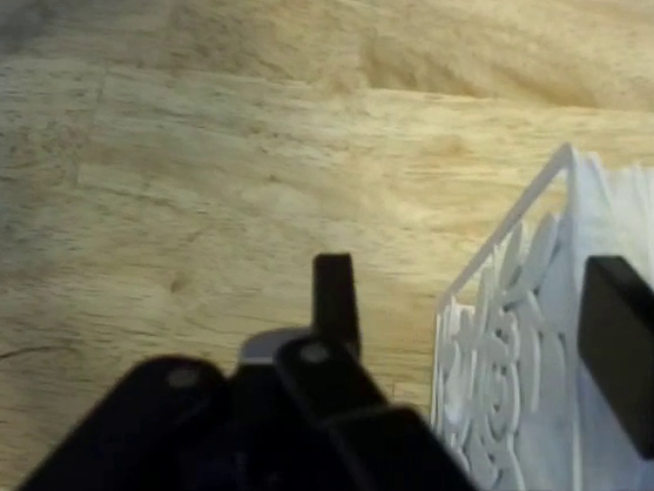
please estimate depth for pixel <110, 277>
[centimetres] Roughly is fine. It's about 37 cm away.
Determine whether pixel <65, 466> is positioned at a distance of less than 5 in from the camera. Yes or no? Yes.
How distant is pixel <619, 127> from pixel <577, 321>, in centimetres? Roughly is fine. Close to 20 cm.
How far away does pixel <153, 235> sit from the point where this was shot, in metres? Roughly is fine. Its depth is about 0.37 m.
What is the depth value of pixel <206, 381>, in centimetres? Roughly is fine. Somewhere near 12 cm.
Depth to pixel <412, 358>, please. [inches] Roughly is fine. Its depth is about 14 in.
